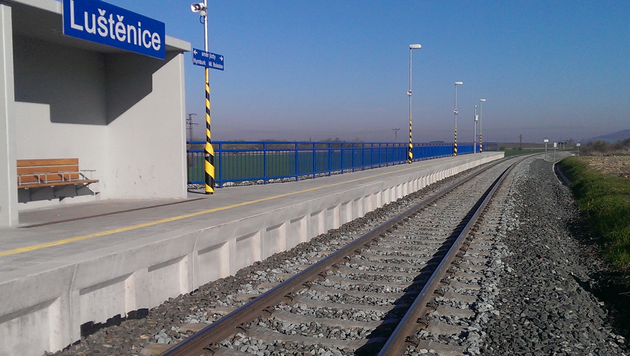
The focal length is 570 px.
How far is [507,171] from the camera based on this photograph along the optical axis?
132 feet

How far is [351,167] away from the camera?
84.5ft

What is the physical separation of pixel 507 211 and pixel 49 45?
40.0 feet

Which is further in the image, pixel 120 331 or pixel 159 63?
pixel 159 63

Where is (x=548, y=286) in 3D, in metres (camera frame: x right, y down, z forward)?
(3.16, 1.47, 7.60)

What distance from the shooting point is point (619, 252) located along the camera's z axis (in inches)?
378

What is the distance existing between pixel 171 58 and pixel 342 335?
7969 mm

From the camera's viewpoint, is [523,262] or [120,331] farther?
[523,262]

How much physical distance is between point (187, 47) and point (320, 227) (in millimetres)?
4644

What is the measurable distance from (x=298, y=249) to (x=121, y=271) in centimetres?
457

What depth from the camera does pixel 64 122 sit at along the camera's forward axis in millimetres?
11140

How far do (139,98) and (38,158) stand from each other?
2.36m

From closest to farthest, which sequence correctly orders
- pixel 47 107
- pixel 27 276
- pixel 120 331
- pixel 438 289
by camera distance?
1. pixel 27 276
2. pixel 120 331
3. pixel 438 289
4. pixel 47 107

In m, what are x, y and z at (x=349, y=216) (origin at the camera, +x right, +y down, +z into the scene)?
(0.86, 0.98, 14.21)

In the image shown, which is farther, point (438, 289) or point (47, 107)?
point (47, 107)

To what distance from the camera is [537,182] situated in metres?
29.6

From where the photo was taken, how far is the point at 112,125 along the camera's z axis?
40.4 feet

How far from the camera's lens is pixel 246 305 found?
242 inches

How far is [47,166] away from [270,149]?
8.36 m

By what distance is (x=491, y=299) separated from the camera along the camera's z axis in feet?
22.4

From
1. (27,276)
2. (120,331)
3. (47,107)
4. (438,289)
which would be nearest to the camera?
(27,276)

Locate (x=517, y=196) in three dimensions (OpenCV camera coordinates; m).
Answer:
(7.58, 0.70, 21.12)

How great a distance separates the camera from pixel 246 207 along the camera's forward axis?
1050cm
